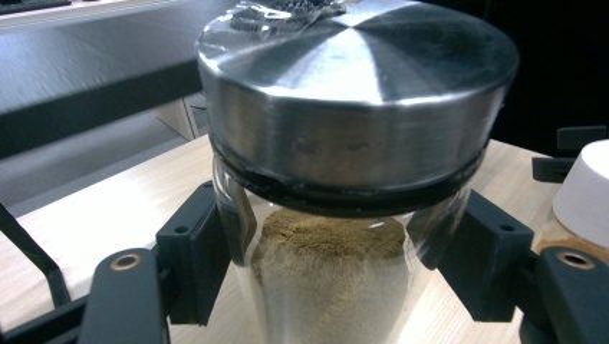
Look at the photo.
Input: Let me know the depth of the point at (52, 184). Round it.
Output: 1.51 metres
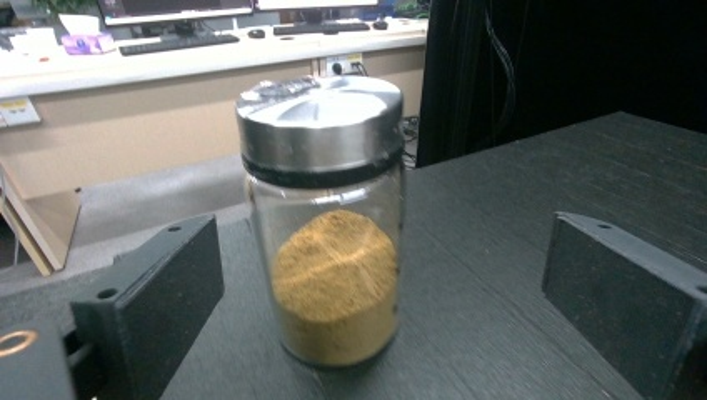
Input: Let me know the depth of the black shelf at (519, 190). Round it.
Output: 0.29 metres
